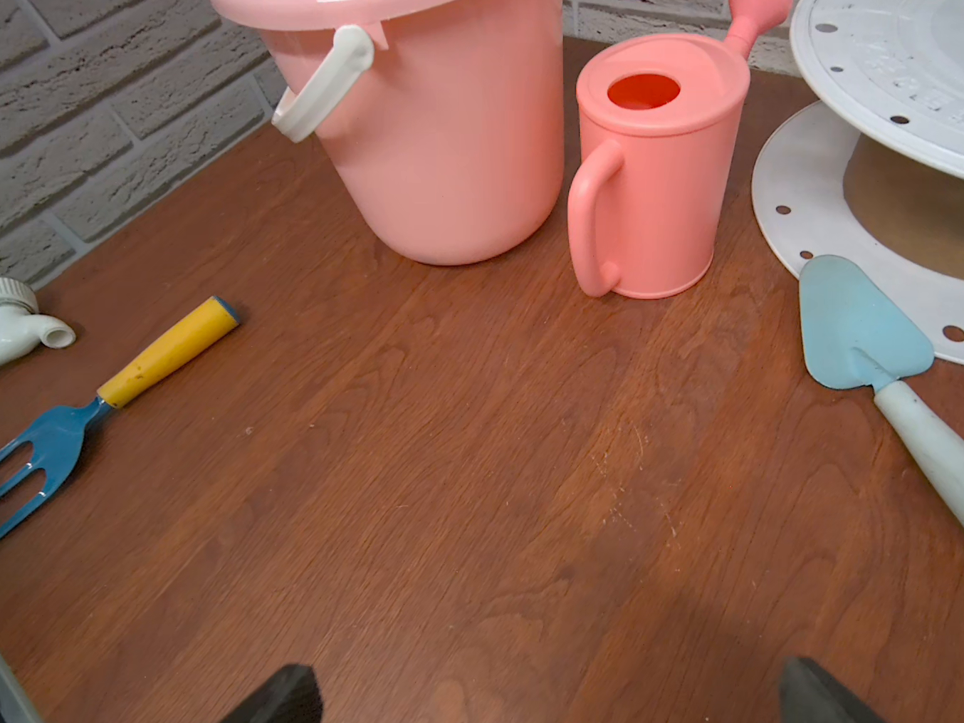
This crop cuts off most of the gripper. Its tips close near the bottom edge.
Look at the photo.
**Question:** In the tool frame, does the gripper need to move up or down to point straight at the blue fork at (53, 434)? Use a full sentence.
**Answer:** In gripper coordinates, the vertical direction toward the blue fork at (53, 434) is down.

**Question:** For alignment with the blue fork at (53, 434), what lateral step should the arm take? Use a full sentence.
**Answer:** In the left-right direction, the blue fork at (53, 434) is displaced from the claw by 35.5 centimetres to the left.

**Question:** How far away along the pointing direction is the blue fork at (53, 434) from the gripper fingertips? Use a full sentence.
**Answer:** The axial distance from the jaws to the blue fork at (53, 434) is 23.2 centimetres.

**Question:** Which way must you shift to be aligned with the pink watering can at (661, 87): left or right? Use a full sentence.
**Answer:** Measured against the claw, the pink watering can at (661, 87) lies right.

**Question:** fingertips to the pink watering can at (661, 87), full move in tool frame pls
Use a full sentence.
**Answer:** The fingertips will meet the pink watering can at (661, 87) after a gripper-frame move of 5.9 centimetres to the right, 12.3 centimetres up and 26.1 centimetres forward.

